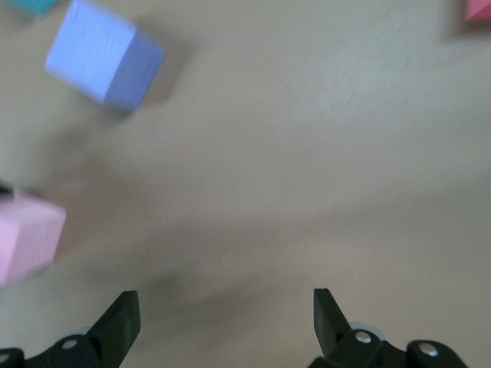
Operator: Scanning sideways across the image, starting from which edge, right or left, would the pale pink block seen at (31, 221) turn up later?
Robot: right
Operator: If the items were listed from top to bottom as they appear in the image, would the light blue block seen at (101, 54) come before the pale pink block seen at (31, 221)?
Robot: yes
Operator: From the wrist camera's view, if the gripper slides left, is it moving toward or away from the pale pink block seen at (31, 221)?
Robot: toward
